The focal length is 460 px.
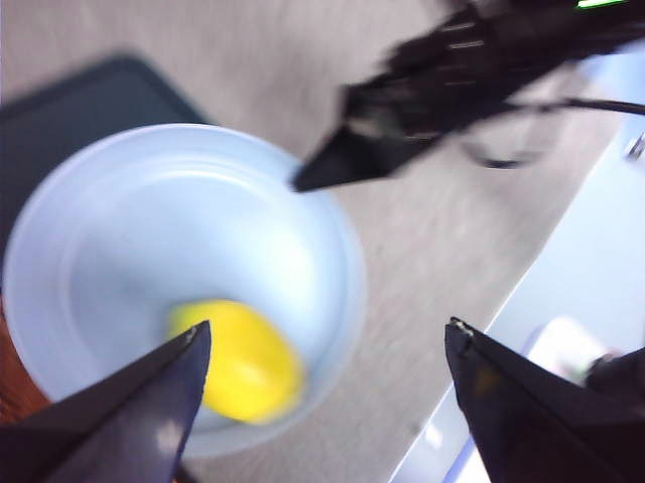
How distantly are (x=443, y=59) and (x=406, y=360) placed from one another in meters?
0.258

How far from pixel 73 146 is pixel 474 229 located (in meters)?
0.396

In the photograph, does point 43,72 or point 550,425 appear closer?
point 550,425

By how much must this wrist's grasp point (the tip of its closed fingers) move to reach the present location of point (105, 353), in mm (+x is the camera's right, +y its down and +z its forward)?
(-122, 34, 117)

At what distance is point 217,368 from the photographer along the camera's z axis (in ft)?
0.828

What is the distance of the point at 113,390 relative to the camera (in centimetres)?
7.9

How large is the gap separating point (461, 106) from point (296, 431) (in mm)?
210

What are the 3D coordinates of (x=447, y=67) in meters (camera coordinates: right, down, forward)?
(0.061, -0.091, 0.240)

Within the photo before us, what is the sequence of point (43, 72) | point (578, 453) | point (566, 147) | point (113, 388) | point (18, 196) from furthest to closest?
point (566, 147) → point (43, 72) → point (18, 196) → point (113, 388) → point (578, 453)

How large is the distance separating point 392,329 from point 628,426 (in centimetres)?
35.4

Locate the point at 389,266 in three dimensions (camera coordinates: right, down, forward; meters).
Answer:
(0.057, 0.023, 0.442)

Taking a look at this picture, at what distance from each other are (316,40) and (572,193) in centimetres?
36.9

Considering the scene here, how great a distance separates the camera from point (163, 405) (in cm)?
9.1

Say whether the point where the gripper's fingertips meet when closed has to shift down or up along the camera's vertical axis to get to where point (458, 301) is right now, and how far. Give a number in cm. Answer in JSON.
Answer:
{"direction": "down", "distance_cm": 3.1}

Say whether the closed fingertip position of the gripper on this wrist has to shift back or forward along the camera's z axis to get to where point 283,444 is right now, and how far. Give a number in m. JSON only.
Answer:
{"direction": "back", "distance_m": 0.062}

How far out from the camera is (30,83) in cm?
41.4

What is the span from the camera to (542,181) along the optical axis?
567 millimetres

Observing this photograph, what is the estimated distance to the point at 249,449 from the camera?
0.053 meters

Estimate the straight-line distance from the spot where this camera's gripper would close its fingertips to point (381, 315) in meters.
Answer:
0.288

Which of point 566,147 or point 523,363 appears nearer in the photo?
point 523,363

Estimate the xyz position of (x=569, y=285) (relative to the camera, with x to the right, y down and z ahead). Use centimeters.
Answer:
(26.3, 4.8, 50.5)

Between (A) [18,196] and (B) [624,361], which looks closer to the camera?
(A) [18,196]

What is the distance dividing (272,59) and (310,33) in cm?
7.4

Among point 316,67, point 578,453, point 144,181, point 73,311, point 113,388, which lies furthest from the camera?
point 316,67

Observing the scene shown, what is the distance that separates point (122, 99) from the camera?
432mm

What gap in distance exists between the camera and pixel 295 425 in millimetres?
80

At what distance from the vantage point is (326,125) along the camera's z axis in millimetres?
502
